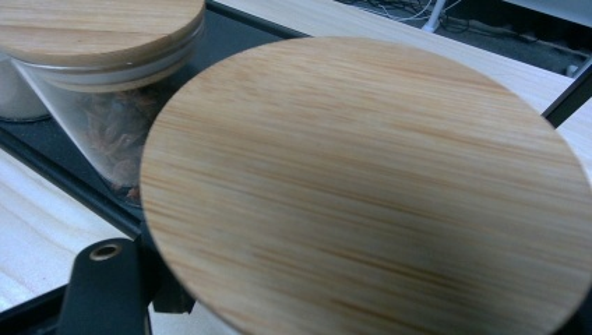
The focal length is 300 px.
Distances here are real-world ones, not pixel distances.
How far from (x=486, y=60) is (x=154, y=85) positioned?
1.069 feet

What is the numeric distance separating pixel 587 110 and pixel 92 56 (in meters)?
0.36

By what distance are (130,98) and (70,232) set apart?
90mm

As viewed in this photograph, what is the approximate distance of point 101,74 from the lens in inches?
3.49

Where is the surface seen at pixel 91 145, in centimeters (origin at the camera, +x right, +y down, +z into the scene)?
(-8.1, -0.9, 12.0)

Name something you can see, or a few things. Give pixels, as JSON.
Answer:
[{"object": "round bamboo lid", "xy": [363, 189]}]

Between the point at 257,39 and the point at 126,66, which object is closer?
the point at 126,66

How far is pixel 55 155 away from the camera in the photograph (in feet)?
0.53

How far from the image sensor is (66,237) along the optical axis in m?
0.15

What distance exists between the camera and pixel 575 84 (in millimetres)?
181

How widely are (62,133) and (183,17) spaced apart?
0.13 meters

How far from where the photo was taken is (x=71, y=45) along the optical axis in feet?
0.28

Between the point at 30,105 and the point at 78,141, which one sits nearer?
the point at 78,141

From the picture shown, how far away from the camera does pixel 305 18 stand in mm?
323

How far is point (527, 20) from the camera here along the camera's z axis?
1774 mm

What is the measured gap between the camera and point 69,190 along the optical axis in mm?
147

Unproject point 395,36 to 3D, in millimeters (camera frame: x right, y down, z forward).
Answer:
(106, -138, 317)

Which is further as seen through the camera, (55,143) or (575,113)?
(575,113)
